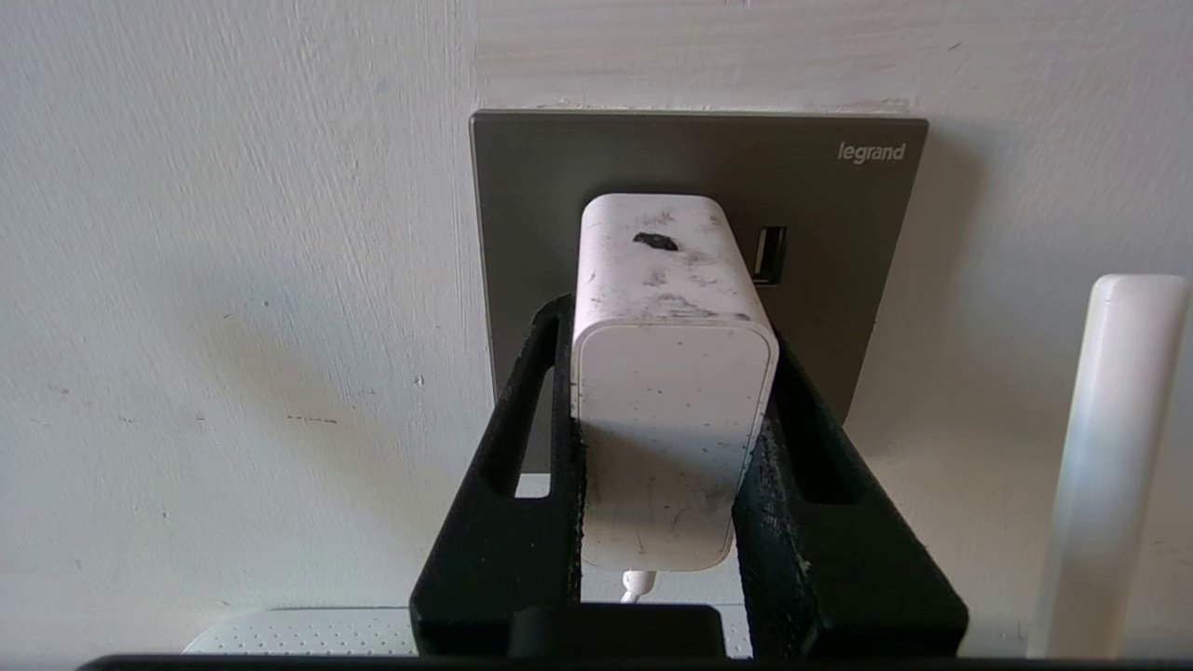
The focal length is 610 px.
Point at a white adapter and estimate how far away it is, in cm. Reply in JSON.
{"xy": [673, 336], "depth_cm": 8.7}
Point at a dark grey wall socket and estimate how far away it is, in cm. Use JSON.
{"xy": [805, 175], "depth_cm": 12.1}
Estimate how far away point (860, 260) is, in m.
0.13
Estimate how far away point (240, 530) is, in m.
0.18
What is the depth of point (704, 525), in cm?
10.8
